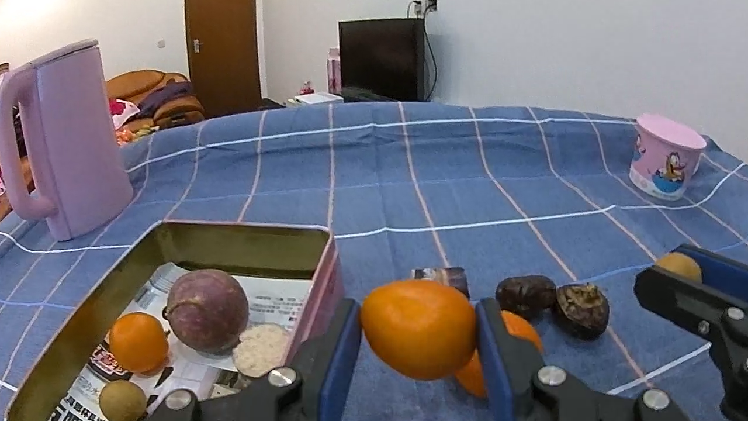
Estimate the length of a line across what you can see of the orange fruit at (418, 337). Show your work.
True size ~ 3.3 cm
Edge pixels: (418, 279), (418, 380)
Size in pixels = 380 - 279 = 101 px
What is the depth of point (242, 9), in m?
3.306
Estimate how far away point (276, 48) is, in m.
3.346
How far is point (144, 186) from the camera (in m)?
0.368
